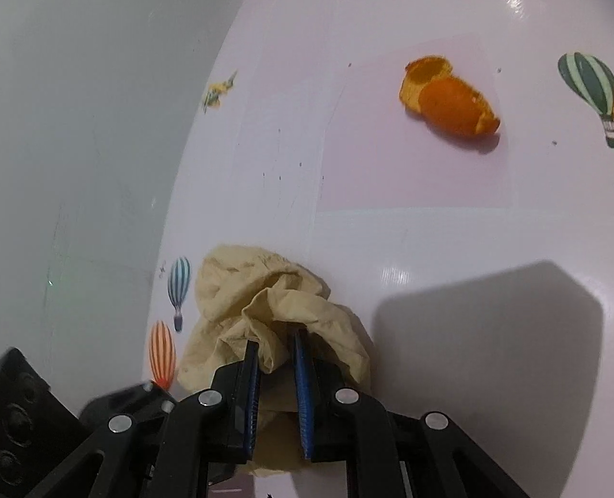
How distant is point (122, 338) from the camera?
11.87 inches

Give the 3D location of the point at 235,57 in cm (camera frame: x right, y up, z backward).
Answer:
(-9.0, 26.7, -33.7)

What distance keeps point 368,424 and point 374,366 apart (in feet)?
0.216

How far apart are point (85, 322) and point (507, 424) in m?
0.392

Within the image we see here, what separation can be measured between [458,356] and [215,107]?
36.3cm

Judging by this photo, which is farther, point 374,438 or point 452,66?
point 452,66

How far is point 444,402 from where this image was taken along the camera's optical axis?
0.102 meters

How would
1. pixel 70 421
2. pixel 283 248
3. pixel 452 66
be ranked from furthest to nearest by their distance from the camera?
1. pixel 283 248
2. pixel 452 66
3. pixel 70 421

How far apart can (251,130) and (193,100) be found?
0.606 feet

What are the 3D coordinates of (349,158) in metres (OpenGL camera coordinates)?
(0.026, 0.054, -0.170)

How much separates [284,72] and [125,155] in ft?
0.725

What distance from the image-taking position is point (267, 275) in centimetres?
13.6

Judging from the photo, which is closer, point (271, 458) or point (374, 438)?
point (374, 438)

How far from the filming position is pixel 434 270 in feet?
0.400

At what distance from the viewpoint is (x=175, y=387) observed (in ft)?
0.805

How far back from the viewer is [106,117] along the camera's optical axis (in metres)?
0.284

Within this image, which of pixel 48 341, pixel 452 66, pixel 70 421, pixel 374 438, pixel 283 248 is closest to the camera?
pixel 374 438

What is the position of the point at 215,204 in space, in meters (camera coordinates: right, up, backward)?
(-0.085, 0.043, -0.269)

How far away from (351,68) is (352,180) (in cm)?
9.5

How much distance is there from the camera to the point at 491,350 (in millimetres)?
96

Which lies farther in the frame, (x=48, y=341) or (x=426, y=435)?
(x=48, y=341)

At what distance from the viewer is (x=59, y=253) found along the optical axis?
253 mm

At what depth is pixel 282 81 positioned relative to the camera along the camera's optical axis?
243 millimetres
